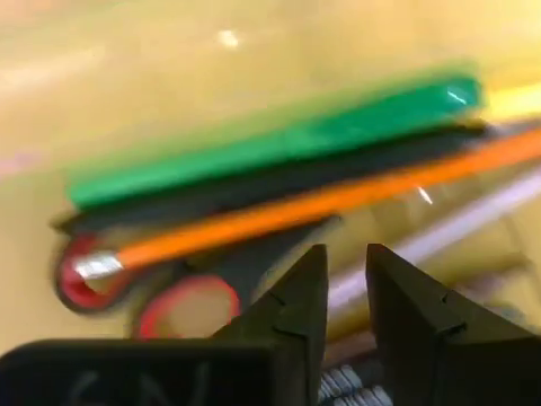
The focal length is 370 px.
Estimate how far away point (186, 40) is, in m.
0.138
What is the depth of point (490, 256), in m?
0.136
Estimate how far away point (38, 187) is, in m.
0.143
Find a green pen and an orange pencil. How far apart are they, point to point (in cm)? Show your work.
Green pen: pixel (289, 135), depth ≈ 12.0 cm
Orange pencil: pixel (344, 196), depth ≈ 11.9 cm
Gap in the image plane ≈ 2.7 cm
Depth gap = 12.0 - 11.9 = 0.1 cm
Straight-line distance = √(gap in the image plane² + depth gap²) = √(2.7² + 0.1²) = 2.7 cm
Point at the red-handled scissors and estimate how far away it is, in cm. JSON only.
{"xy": [187, 305], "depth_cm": 13.1}
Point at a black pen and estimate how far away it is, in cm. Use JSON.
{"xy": [266, 174], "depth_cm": 12.3}
